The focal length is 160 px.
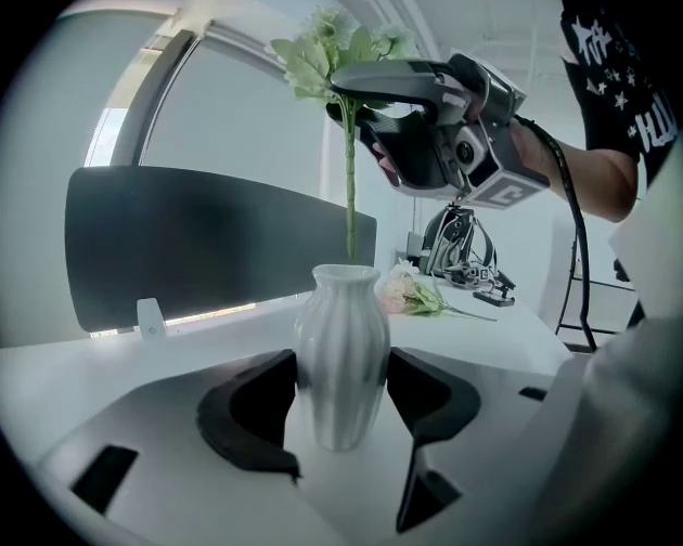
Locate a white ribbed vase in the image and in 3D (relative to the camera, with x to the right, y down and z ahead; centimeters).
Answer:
[342, 358], at (0.0, 3.8, 6.8)

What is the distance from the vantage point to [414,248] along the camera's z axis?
96.2 centimetres

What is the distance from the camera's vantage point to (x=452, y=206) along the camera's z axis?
2.509 feet

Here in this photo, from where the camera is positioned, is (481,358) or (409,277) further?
(409,277)

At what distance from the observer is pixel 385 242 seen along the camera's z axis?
933 millimetres

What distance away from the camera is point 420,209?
145.5 cm

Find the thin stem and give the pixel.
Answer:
(348, 191)

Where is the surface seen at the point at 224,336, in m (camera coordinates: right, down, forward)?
(-0.175, 0.096, 0.207)

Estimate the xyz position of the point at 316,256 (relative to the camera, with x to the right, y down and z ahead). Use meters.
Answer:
(-0.064, -0.042, 0.405)

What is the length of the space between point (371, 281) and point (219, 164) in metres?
0.60

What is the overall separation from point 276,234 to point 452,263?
2.653ft

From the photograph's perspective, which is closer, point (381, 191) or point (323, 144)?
point (323, 144)

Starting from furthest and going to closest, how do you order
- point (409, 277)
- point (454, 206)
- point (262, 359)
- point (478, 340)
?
point (454, 206) > point (409, 277) > point (478, 340) > point (262, 359)

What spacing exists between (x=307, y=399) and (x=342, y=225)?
43.9cm

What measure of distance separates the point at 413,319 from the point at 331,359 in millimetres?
296

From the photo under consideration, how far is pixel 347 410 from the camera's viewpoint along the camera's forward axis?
70 millimetres

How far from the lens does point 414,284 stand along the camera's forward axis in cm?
33.4

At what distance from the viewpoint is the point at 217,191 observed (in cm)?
21.0

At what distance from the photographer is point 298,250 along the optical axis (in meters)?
0.36
